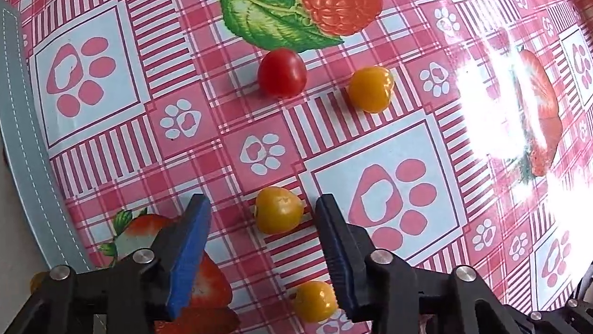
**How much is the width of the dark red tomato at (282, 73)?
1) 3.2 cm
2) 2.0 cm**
2)

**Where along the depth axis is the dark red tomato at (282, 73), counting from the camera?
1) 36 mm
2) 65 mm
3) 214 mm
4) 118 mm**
4)

